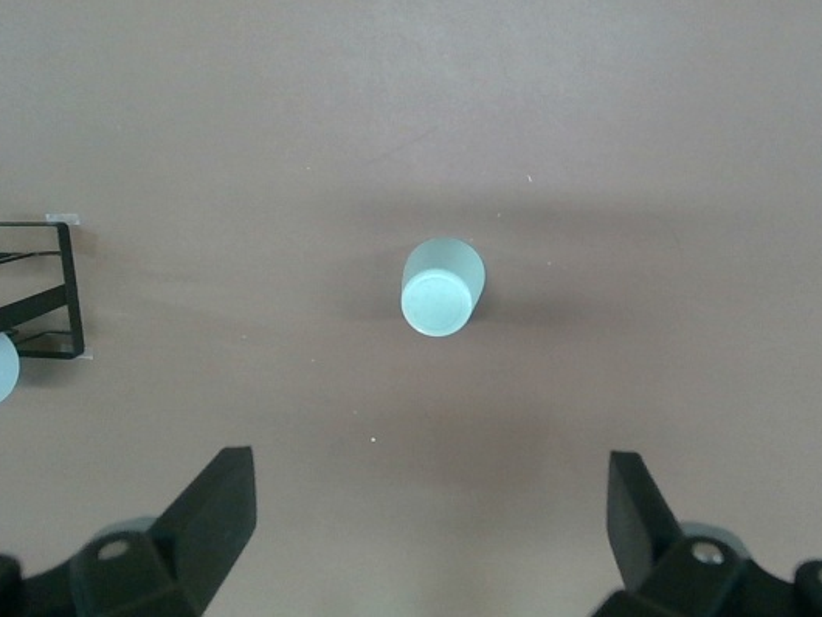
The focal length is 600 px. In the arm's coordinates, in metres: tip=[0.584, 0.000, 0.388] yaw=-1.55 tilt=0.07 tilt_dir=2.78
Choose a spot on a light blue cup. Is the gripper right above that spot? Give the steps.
Light blue cup: at (444, 268)
Going straight down, the gripper lands at: (472, 233)
Gap right in the picture ≈ -0.020 m
Gap up in the picture ≈ -0.017 m
Picture right, in the arm's axes = (cos(yaw), sin(yaw)) = (cos(-1.55), sin(-1.55)) = (0.021, -1.000)
Picture up, in the arm's axes = (-sin(yaw), cos(yaw)) = (1.000, 0.021)
Move = gap right * picture right + gap up * picture up = -0.020 * (0.021, -1.000) + (-0.017) * (1.000, 0.021) = (-0.017, 0.020) m
Goal = tip + move = (0.584, 0.000) + (-0.017, 0.020) = (0.567, 0.020) m
Length of the move = sqrt((-0.017)^2 + 0.020^2) = 0.026 m
Lined up (within 0.02 m)? 0.026 >= 0.02, so no
